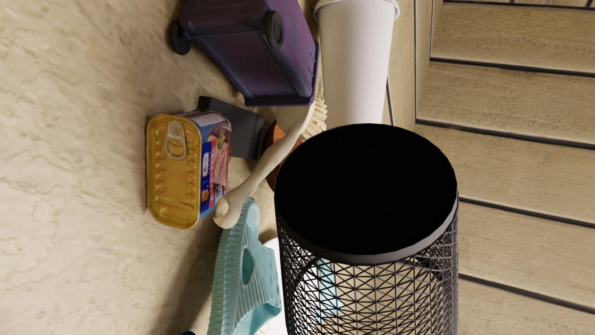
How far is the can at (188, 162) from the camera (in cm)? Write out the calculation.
Edges: (188, 112), (188, 229)
Actual span parallel to the image plane ≈ 10.5 cm
Span in the image = 229 - 112 = 117 px
Focal length ≈ 430 px
Depth = focal length * actual span / span in the image = 430 * 10.5 / 117 = 38.6 cm
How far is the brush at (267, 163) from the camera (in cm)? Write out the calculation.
Edges: (299, 106), (222, 228)
Actual span parallel to the image plane ≈ 15.7 cm
Span in the image = sqrt((299 - 222)^2 + (228 - 106)^2) = 144 px
Depth = focal length * actual span / span in the image = 430 * 15.7 / 144 = 46.9 cm
